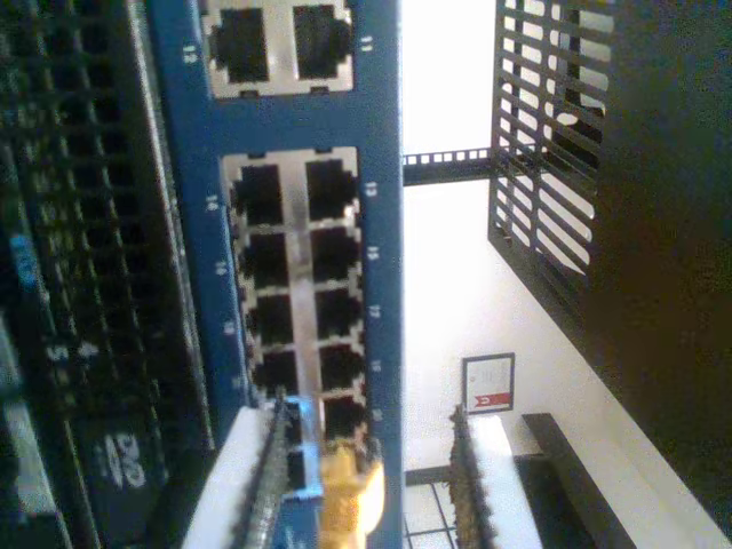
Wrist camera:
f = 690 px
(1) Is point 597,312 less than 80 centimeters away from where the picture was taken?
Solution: Yes.
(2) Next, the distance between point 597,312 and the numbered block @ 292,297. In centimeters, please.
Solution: 29.3 centimeters.
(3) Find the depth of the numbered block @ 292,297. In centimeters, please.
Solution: 14.4 centimeters.
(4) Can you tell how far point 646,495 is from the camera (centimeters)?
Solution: 408.0 centimeters.
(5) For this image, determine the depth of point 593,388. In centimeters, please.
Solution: 476.6 centimeters.
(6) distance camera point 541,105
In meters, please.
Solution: 0.454 meters.
